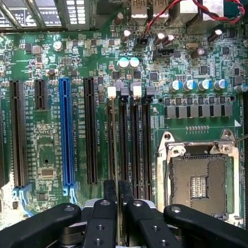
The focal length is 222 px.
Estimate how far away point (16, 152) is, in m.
0.18
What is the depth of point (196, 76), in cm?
19.9
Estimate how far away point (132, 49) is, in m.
0.20
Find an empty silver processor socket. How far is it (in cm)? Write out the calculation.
Position in the image: (199, 179)
Endpoints: (156, 174), (239, 174)
Apparent size = 239 − 156 = 83 px
Actual size ≈ 7.8 cm
Distance from the camera = focal length × actual size / apparent size = 222 × 7.8 / 83 = 20.9 cm
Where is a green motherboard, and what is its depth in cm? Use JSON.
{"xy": [49, 78], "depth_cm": 19.4}
